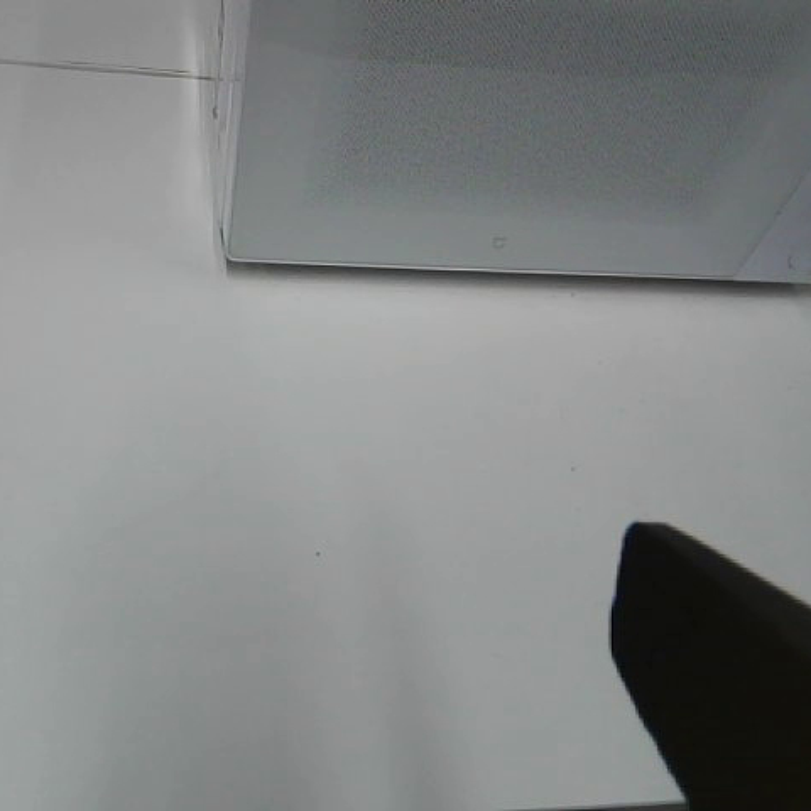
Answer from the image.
Measured only along the gripper's pointing direction, how far away from the fingertips is the microwave located at <511, 136>? [millimeters] around 386 millimetres
Side offset from my fingertips to the microwave located at <511, 136>? [millimeters] 134 millimetres to the right
From the wrist camera's point of view, how high or low is the microwave located at <511, 136> relative to the gripper's aim? [millimeters] 27 millimetres up
